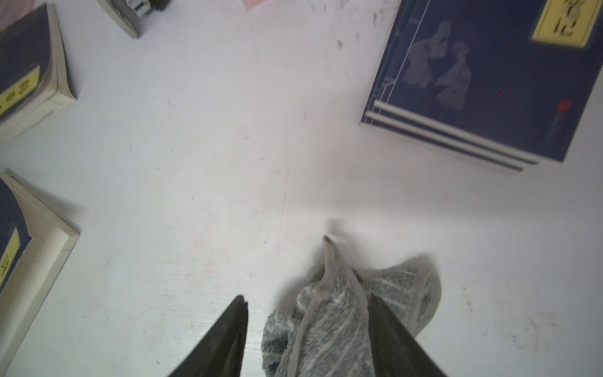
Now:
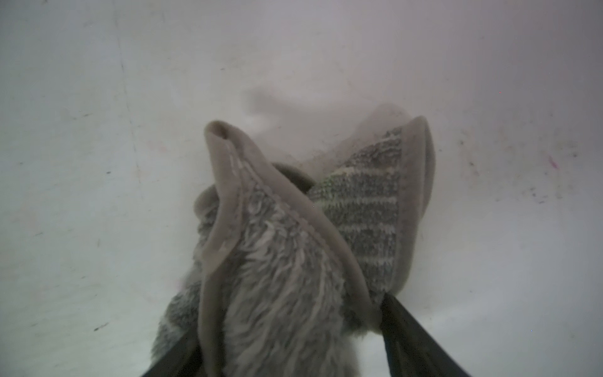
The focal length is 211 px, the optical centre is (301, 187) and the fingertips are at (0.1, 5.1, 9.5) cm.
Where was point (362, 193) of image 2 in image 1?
[388, 296]
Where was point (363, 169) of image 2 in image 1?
[391, 283]
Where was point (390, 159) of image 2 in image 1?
[406, 285]
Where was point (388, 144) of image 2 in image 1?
[408, 276]
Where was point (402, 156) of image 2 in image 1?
[412, 286]
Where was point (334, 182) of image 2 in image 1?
[373, 284]
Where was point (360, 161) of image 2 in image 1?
[390, 278]
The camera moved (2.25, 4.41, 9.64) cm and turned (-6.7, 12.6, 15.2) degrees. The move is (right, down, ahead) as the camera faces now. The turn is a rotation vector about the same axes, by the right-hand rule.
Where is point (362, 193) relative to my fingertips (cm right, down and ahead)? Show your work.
Same point in image 1: (388, 296)
Lens distortion: small, but non-square pixels can throw off triangulation
Depth by eye ≈ 8.5 cm
Right of the camera = (x − centre x) × depth ÷ focal length = (362 − 301) × 8.5 ÷ 211 = 2.5 cm
Down from the camera = (y − centre y) × depth ÷ focal length = (193 − 187) × 8.5 ÷ 211 = 0.2 cm
From the fingertips = (right, down, depth) − fingertips = (2.5, 0.2, 8.5) − (0.1, 5.1, 9.5) = (2.4, -4.9, -1.0) cm
Is that point where the fingertips would close? no
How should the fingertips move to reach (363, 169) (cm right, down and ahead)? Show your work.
Same point in image 1: (391, 283)
Lens distortion: small, but non-square pixels can throw off triangulation
Depth by eye ≈ 8.6 cm
Right of the camera = (x − centre x) × depth ÷ focal length = (363 − 301) × 8.6 ÷ 211 = 2.5 cm
Down from the camera = (y − centre y) × depth ÷ focal length = (169 − 187) × 8.6 ÷ 211 = -0.7 cm
From the fingertips = (right, down, depth) − fingertips = (2.5, -0.7, 8.6) − (0.1, 5.1, 9.5) = (2.4, -5.8, -0.9) cm
Is that point where the fingertips would close? no
